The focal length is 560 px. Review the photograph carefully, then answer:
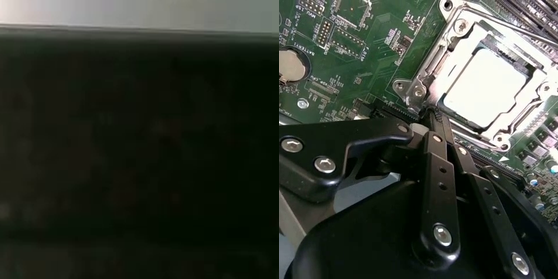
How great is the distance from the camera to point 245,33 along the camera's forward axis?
195 millimetres

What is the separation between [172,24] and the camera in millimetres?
196

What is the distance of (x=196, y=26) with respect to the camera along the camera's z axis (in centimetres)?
19.6

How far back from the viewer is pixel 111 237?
188mm

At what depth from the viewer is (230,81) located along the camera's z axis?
0.632 ft
